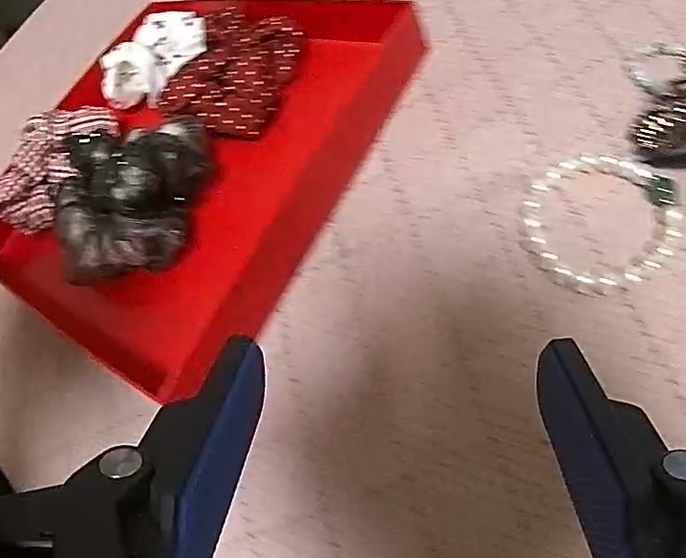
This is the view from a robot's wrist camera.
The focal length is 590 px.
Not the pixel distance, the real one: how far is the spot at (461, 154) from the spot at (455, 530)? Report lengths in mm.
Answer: about 169 millimeters
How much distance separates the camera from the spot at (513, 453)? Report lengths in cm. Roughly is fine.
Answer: about 19 centimeters
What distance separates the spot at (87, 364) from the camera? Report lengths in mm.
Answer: about 288 millimeters
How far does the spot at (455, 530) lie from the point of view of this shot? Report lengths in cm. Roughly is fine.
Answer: about 19 centimeters
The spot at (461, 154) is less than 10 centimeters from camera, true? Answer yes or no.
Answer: no
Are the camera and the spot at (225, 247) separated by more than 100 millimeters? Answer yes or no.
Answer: yes
